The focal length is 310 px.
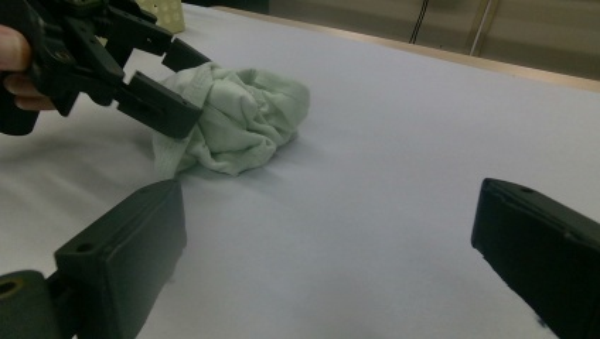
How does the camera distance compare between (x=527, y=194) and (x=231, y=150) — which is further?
(x=231, y=150)

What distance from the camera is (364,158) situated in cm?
22.1

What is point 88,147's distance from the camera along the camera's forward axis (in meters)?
0.231

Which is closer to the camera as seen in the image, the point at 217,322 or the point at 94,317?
the point at 94,317

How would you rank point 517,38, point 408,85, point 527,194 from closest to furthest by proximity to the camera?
point 527,194
point 408,85
point 517,38

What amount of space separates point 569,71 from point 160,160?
154.3cm

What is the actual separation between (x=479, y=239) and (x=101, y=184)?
0.212 metres

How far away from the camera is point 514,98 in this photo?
0.299 metres

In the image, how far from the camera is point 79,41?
0.542 ft

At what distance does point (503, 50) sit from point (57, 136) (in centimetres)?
151.3

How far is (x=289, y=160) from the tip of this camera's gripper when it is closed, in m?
0.106

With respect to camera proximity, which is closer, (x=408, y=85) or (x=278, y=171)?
(x=278, y=171)

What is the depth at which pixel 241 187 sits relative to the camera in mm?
196

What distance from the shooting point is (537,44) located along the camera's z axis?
1185mm

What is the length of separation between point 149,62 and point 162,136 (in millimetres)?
216

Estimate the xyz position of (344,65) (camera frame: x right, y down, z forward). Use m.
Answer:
(0.052, -0.121, 0.358)

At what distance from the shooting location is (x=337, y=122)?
0.258 meters

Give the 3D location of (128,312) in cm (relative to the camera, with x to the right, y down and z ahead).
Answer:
(-3.5, 3.0, 6.3)

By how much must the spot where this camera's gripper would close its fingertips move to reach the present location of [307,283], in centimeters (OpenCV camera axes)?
(-0.5, 4.8, 3.5)

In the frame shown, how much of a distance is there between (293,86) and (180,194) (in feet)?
0.455

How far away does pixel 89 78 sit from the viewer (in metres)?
0.161

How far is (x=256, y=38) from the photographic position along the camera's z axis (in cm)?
43.1

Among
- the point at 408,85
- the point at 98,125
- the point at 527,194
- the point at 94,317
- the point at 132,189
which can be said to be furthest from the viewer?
the point at 408,85

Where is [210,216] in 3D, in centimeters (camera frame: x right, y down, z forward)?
(-5.2, 2.8, 17.8)

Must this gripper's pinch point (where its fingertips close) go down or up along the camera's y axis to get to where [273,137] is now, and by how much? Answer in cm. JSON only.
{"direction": "up", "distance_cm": 2.9}

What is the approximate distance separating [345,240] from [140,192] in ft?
0.372

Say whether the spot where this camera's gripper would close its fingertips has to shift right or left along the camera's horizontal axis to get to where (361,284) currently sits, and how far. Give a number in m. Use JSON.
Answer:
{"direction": "right", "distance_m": 0.021}
